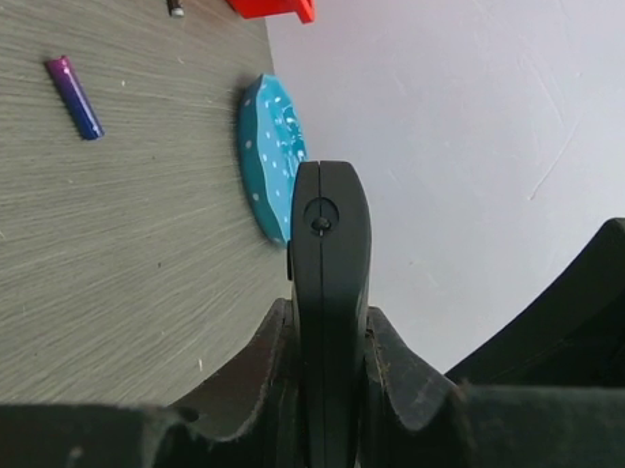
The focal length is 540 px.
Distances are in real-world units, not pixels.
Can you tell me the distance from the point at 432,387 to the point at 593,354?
9.8cm

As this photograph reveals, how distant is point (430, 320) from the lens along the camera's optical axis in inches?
29.62

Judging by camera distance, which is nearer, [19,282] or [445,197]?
[19,282]

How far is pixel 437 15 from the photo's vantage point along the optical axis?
675 mm

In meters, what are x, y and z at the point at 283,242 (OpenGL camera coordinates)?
(-0.029, -0.010, -0.559)

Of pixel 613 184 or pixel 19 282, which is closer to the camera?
pixel 19 282

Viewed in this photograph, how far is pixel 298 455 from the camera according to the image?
0.096 metres

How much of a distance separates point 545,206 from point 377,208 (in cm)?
22.2

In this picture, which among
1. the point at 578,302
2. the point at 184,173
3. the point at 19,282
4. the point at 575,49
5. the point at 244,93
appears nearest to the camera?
the point at 578,302

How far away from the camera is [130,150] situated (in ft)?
1.097

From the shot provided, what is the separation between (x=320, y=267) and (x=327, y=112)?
25.60 inches

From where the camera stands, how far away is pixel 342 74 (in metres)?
0.709

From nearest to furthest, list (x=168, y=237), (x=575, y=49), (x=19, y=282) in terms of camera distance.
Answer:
1. (x=19, y=282)
2. (x=168, y=237)
3. (x=575, y=49)

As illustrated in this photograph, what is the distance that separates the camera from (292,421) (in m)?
0.082

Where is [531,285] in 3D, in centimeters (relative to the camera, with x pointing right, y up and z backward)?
(30.0, -7.0, -71.2)

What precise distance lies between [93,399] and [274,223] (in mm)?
291

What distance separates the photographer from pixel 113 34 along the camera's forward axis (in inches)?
13.26

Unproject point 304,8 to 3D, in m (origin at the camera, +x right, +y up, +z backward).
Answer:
(-0.008, 0.225, -0.541)

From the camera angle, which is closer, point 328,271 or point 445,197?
point 328,271

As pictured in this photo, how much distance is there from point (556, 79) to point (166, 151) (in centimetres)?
51.8

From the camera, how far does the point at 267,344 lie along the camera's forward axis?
0.107m

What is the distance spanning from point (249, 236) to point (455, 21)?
396 mm

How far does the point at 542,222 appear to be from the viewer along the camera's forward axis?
2.289 feet
